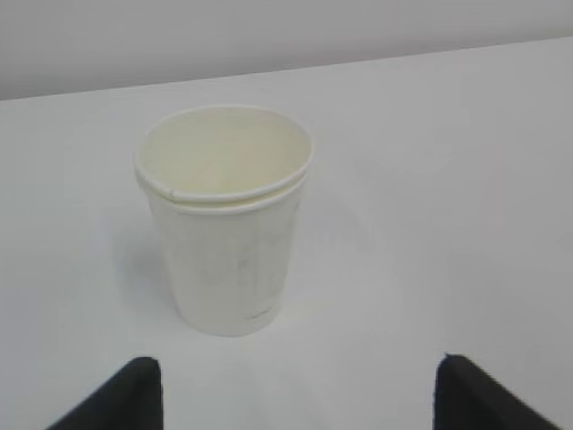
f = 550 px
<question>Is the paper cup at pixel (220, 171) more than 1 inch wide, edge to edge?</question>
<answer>Yes.</answer>
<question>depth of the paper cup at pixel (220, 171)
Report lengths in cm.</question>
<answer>Approx. 24.9 centimetres.</answer>
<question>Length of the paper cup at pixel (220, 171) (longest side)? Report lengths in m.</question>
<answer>Approx. 0.100 metres.</answer>
